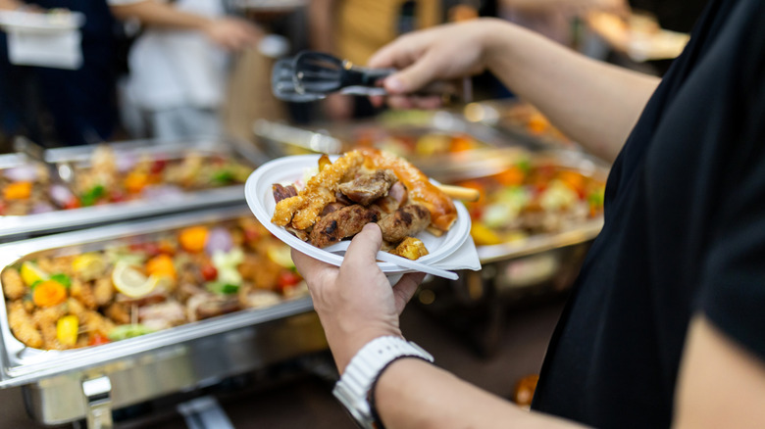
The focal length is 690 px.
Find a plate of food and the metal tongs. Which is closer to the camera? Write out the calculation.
Plate of food: pixel (356, 202), depth ≈ 66.3 cm
Metal tongs: pixel (333, 78), depth ≈ 83.7 cm
Comparison: 66.3 < 83.7
Closer: plate of food
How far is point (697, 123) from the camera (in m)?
0.482
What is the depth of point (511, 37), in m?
0.840
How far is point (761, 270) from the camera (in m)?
0.440
